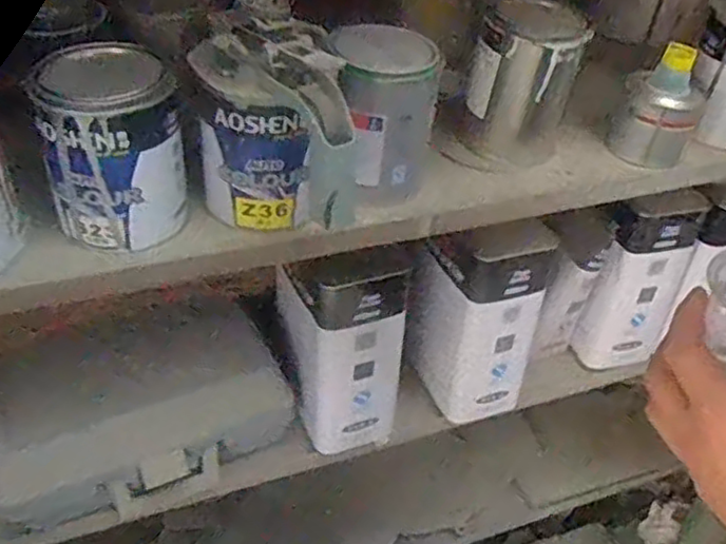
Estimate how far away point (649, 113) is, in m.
0.696
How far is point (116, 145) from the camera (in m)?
0.516
